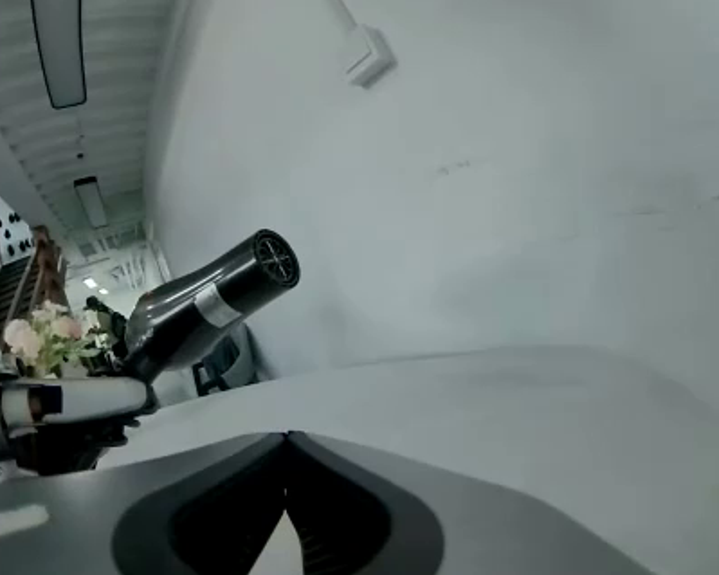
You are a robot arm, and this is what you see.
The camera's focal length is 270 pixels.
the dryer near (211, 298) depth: 169 mm.
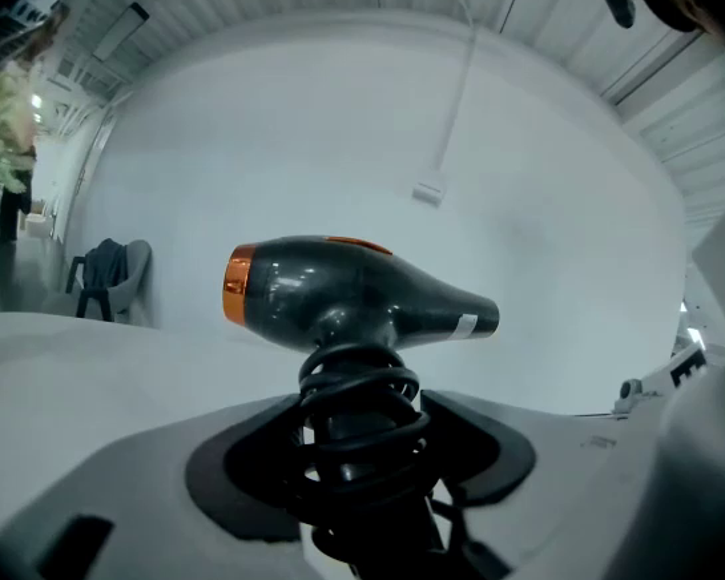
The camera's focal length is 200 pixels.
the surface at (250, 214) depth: 655 mm.
